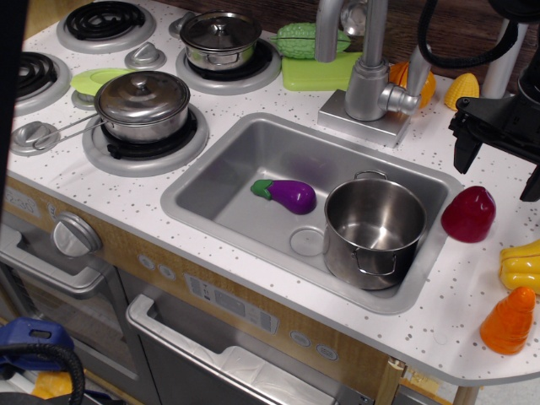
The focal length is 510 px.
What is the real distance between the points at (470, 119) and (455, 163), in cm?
4.6
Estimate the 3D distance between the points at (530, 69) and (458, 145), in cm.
8.6
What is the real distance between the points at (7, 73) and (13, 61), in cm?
0.3
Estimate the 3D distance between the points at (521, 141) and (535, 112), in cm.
2.9
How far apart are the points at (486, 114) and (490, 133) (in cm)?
2.0
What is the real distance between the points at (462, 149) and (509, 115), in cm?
4.5
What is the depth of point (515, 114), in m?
0.355
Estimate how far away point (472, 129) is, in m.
0.392
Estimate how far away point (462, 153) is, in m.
0.410
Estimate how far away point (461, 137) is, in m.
0.397
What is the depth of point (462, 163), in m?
0.421
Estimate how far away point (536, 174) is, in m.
0.409
